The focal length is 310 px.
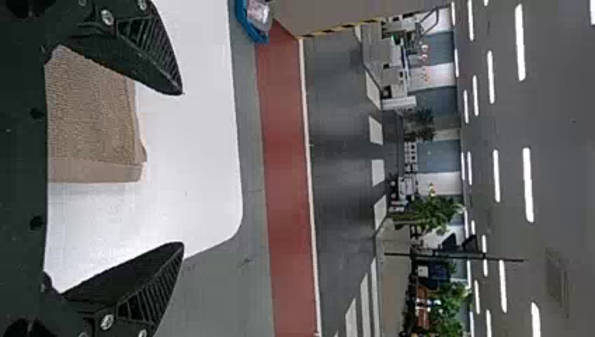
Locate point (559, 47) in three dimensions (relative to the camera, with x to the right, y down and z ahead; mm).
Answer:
(3278, -1533, 3854)

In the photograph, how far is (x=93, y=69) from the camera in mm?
241

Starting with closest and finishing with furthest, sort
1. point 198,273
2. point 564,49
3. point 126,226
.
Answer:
1. point 126,226
2. point 198,273
3. point 564,49

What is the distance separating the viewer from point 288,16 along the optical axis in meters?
2.36

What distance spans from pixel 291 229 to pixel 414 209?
690.2cm

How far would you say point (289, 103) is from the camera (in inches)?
105.71

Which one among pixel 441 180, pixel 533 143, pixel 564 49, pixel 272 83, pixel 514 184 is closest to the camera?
pixel 272 83

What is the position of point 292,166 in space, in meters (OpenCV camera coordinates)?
(-0.083, -0.007, 2.681)

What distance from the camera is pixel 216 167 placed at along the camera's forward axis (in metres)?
0.38

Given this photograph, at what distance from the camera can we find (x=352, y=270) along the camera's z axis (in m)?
4.44

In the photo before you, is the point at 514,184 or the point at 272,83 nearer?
the point at 272,83

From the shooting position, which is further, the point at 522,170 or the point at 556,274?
the point at 522,170

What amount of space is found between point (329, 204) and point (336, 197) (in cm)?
33.0

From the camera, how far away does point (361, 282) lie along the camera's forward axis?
15.788 feet

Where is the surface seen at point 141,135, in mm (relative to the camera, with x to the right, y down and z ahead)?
(-149, -29, 281)

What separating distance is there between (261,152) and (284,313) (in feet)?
4.20

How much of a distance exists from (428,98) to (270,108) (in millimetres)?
12341

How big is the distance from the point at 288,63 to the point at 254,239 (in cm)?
156.8

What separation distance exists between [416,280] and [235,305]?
1218.6cm

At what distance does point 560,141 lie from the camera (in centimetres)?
394.1

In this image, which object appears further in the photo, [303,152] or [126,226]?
[303,152]

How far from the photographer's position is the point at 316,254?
311.7 centimetres

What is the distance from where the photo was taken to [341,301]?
12.457 ft
